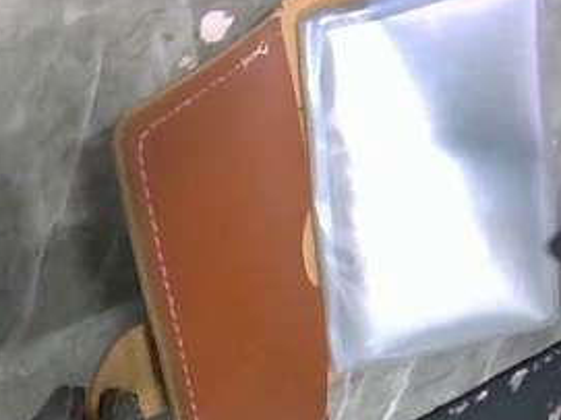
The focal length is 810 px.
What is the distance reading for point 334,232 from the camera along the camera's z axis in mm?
207

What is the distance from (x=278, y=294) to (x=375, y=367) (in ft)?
0.264

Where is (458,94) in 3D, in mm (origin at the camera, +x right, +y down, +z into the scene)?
(41, -27, 207)

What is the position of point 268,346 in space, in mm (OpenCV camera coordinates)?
(-3, 29, 174)

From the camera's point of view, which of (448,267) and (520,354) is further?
(520,354)

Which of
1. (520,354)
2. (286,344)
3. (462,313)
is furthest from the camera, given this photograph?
(520,354)

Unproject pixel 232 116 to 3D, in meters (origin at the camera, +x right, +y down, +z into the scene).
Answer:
(-0.009, -0.017, 0.158)

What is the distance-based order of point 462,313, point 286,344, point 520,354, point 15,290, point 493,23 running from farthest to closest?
point 520,354 > point 462,313 > point 493,23 > point 286,344 > point 15,290

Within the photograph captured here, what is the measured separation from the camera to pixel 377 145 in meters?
0.203

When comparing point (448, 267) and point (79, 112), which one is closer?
point (79, 112)

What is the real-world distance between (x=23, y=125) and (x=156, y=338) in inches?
1.91

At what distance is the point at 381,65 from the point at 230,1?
4.0 cm

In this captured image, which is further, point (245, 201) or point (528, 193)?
point (528, 193)

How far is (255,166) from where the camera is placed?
0.167m

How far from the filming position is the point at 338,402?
24.0 centimetres

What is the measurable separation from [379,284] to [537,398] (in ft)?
0.438

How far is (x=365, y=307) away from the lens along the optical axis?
0.218 m

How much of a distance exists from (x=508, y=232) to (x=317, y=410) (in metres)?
0.070

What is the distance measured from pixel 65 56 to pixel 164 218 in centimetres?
4.2

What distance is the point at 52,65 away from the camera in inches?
6.03

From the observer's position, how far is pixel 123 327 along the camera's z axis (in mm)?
180

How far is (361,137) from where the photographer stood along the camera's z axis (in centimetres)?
20.1

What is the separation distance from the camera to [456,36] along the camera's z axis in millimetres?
202
